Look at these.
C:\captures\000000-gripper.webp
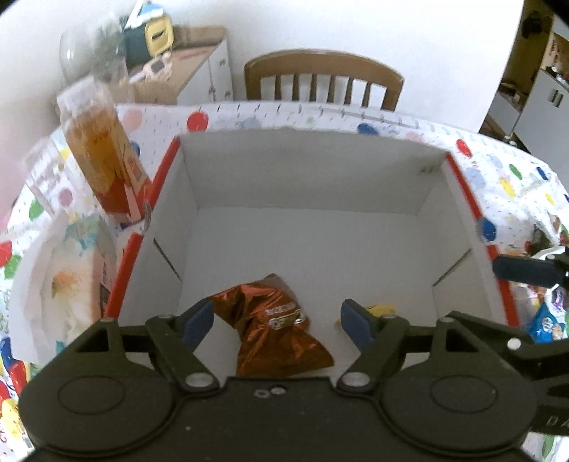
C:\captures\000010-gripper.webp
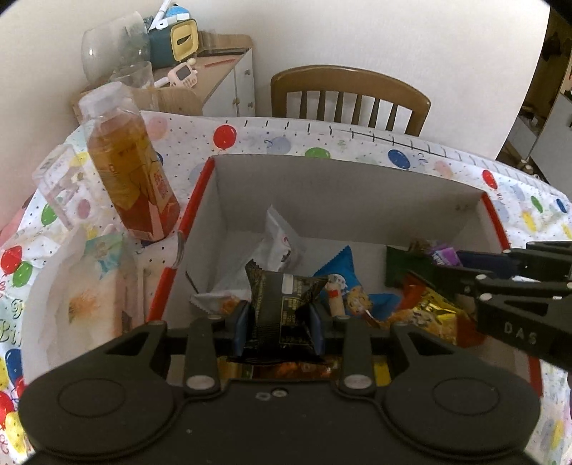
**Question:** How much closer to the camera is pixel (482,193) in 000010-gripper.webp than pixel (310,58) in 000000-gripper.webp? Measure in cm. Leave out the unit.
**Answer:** 38.0

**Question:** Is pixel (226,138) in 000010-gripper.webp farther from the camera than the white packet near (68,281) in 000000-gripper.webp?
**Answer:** yes

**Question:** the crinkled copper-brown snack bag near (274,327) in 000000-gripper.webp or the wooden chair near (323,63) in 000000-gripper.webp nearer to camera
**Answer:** crinkled copper-brown snack bag

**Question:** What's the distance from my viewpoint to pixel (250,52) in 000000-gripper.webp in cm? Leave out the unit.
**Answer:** 84.8

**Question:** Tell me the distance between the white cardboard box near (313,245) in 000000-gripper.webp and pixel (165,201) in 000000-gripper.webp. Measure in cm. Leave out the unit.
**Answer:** 15.5

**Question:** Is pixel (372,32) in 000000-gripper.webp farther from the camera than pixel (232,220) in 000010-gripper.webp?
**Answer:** yes

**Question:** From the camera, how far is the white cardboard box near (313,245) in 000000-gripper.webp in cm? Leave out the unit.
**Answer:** 28.0

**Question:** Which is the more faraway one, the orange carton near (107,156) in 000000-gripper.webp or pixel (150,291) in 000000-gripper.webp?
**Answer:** orange carton near (107,156) in 000000-gripper.webp

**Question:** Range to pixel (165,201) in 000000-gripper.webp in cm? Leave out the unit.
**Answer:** 20.7

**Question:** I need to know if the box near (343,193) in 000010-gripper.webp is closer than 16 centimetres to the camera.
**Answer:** no

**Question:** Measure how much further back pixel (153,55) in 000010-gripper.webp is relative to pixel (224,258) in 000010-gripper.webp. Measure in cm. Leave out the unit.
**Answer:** 27.0

